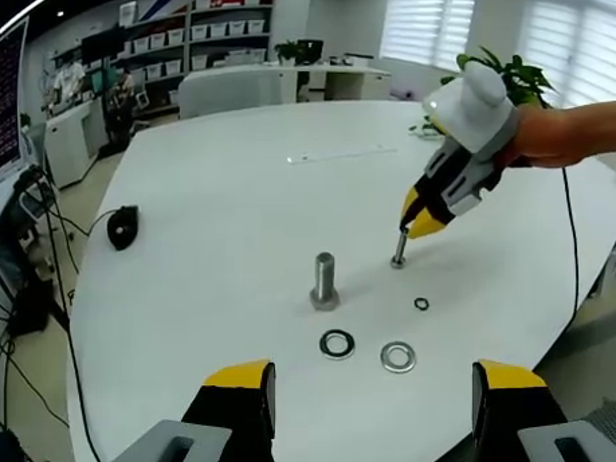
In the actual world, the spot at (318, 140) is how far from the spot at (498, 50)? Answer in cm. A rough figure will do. Measured in 3D, the distance from the spot at (318, 140) to the spot at (498, 50) is 260 centimeters.
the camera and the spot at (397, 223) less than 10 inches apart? nope
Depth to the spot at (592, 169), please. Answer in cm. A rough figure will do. The range from the camera to the spot at (592, 169) is 87 centimeters.
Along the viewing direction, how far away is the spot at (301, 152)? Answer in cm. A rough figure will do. The spot at (301, 152) is at a depth of 68 centimeters.
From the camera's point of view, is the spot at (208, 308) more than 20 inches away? nope
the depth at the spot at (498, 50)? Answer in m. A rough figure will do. The estimated depth of the spot at (498, 50) from the camera is 1.90 meters.
